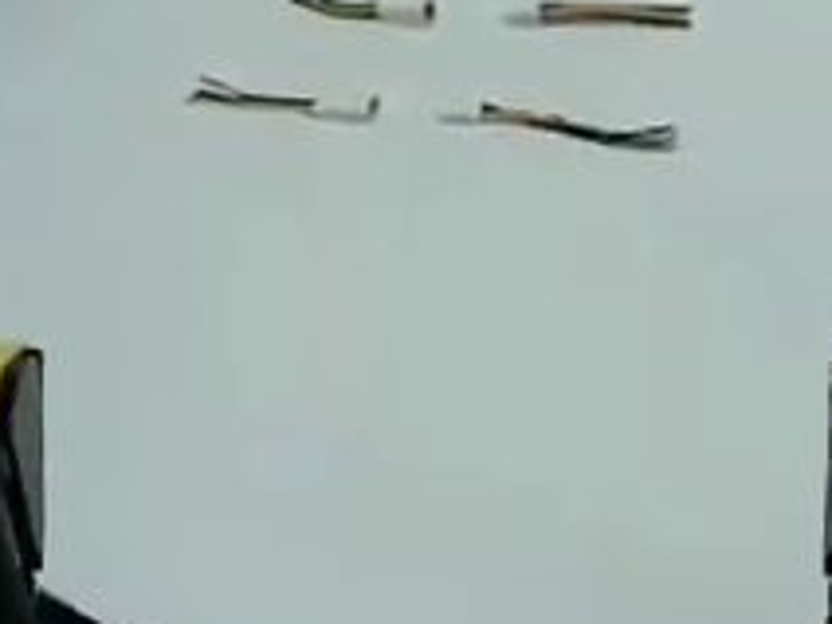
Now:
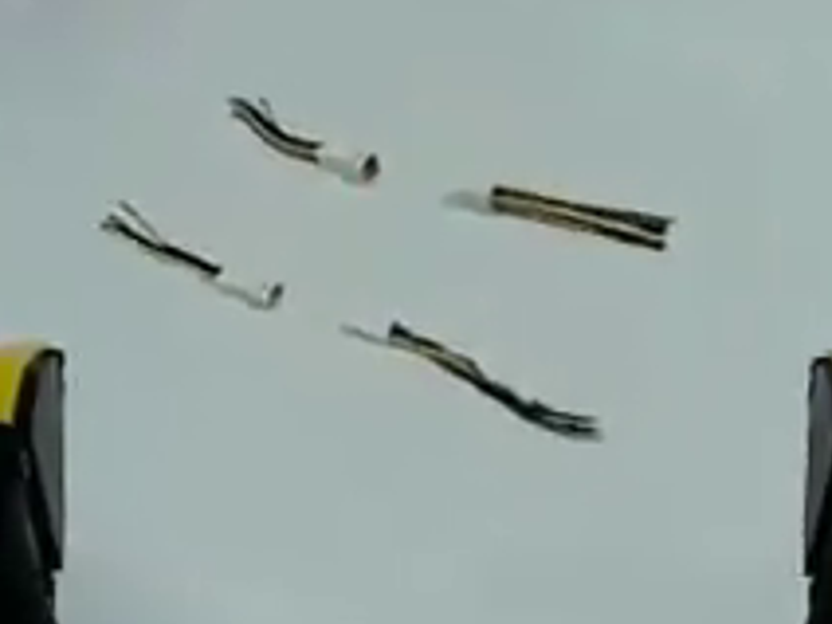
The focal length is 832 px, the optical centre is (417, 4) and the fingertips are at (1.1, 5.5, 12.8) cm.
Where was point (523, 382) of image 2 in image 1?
[604, 121]
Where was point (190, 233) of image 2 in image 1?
[277, 85]
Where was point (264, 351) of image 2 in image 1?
[369, 149]
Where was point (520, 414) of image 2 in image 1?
[604, 143]
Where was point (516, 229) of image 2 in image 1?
[563, 32]
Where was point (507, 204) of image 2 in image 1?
[553, 15]
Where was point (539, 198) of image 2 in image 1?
[580, 4]
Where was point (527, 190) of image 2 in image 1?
[568, 1]
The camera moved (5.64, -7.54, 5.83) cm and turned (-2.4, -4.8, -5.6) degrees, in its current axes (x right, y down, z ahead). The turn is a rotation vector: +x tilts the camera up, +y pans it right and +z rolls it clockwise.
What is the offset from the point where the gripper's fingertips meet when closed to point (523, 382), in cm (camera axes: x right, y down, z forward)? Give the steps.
Same point in image 1: (604, 121)
Lens distortion: too large to triangulate
Depth by eye: about 23.1 cm
Right of the camera: about 3.2 cm
Down from the camera: about 11.4 cm
From the fingertips = (right, down, depth) - fingertips = (3.2, 11.4, 23.1) - (1.1, 5.5, 12.8) = (2.1, 5.9, 10.3) cm
Is that point where the fingertips would close? no
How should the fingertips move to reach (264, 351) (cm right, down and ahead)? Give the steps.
Same point in image 1: (369, 149)
Lens distortion: too large to triangulate
Depth by eye: about 25.9 cm
Right of the camera: about -5.1 cm
Down from the camera: about 11.7 cm
From the fingertips = (right, down, depth) - fingertips = (-5.1, 11.7, 25.9) - (1.1, 5.5, 12.8) = (-6.2, 6.2, 13.1) cm
Is that point where the fingertips would close? no
